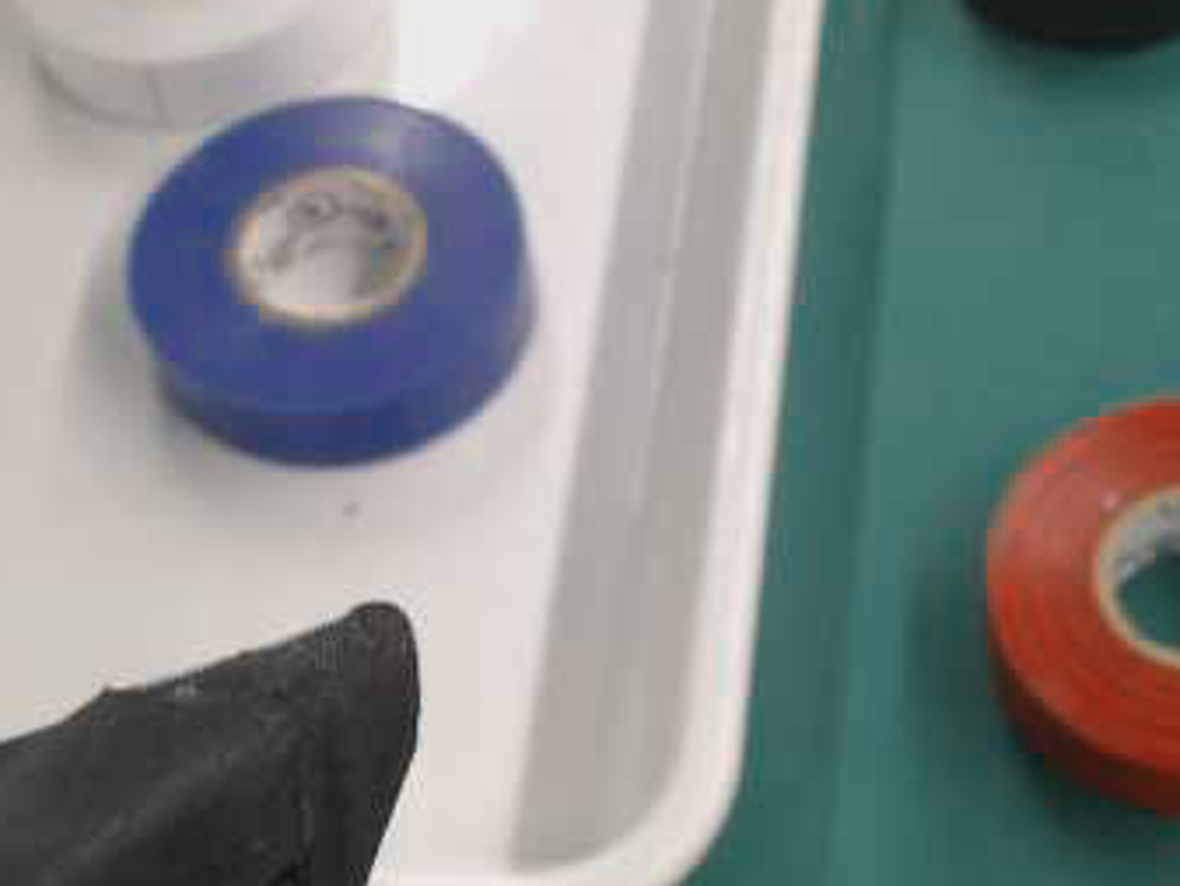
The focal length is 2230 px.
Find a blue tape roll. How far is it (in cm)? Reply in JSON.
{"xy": [323, 271], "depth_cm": 43.6}
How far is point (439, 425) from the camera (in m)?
0.420
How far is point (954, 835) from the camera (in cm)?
38.0
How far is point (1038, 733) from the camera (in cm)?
38.1
